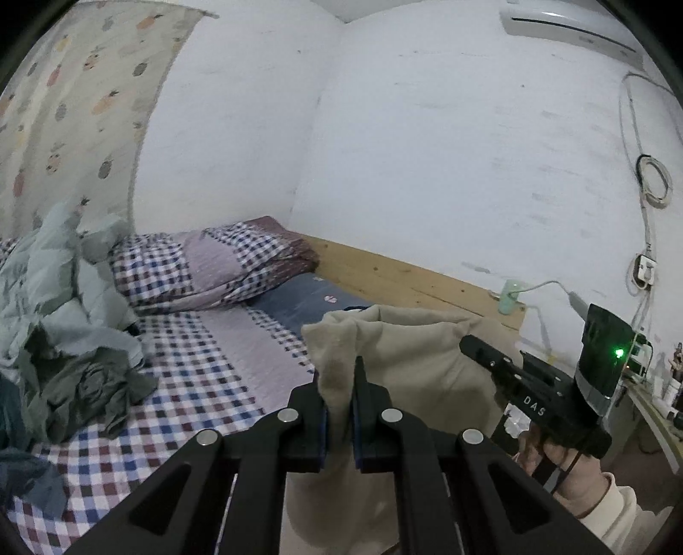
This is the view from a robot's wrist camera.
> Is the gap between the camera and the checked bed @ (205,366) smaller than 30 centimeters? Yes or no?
No
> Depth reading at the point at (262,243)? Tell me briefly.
117.7 centimeters, roughly.
